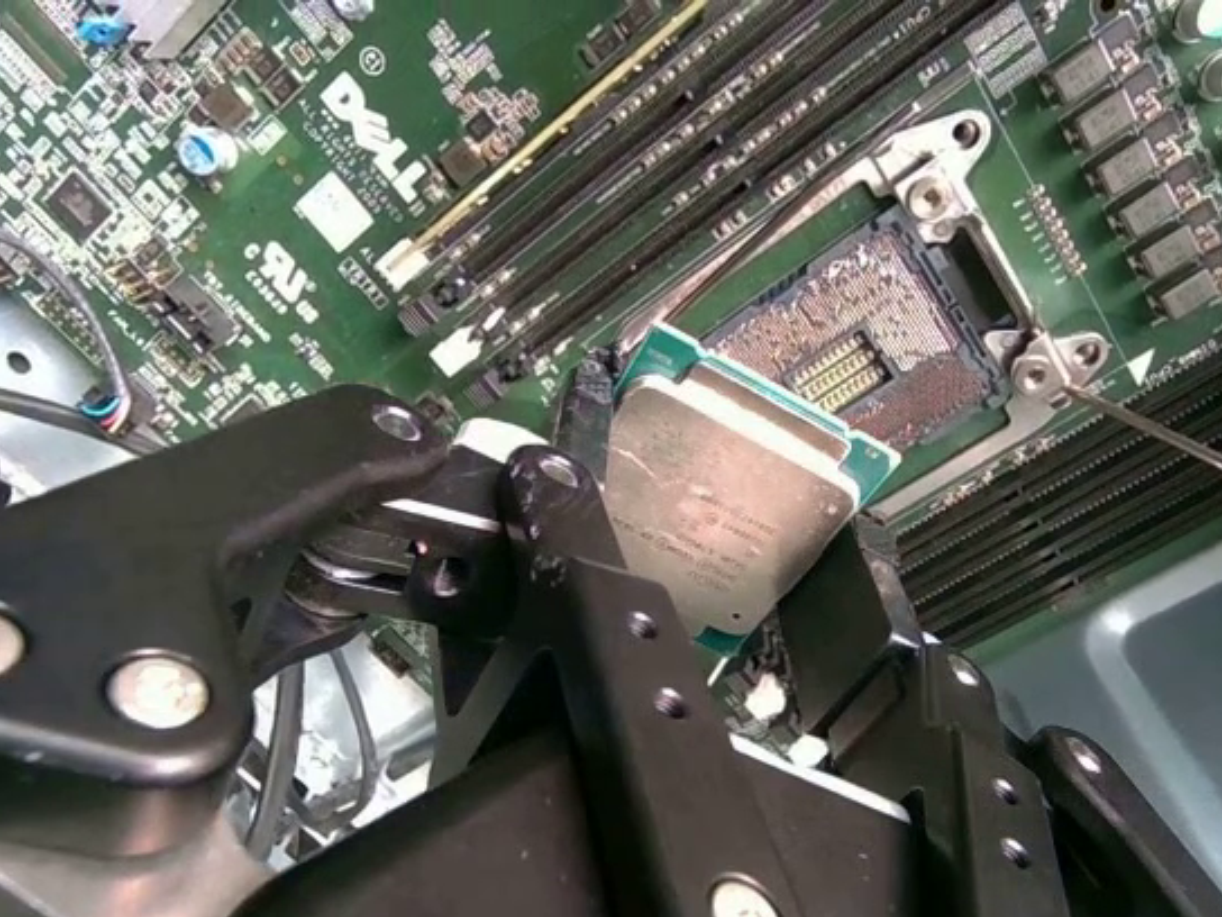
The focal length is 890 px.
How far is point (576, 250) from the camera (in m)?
0.189
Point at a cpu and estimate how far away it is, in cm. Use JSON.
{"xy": [728, 504], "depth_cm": 14.6}
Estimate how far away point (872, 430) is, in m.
0.206
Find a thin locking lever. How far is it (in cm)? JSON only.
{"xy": [1220, 461], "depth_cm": 15.3}
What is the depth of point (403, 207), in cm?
19.0
